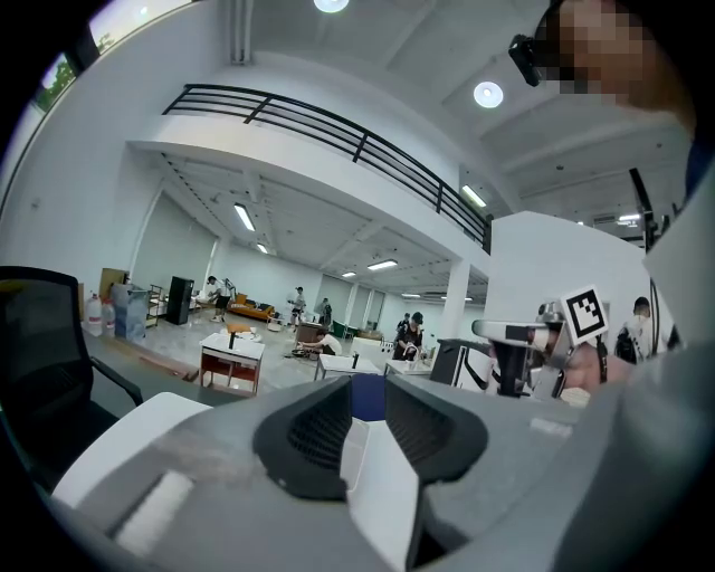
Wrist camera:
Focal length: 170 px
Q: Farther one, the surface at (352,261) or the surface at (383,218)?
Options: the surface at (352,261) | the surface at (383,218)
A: the surface at (352,261)
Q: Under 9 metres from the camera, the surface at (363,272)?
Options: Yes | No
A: Yes
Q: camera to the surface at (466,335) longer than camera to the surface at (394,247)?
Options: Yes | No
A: Yes
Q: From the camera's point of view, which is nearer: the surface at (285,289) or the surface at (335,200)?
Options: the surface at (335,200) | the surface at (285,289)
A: the surface at (335,200)
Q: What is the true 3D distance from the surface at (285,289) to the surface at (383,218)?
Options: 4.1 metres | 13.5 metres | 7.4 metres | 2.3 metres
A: 4.1 metres
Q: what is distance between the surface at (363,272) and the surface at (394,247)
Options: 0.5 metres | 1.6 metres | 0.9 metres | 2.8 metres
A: 1.6 metres
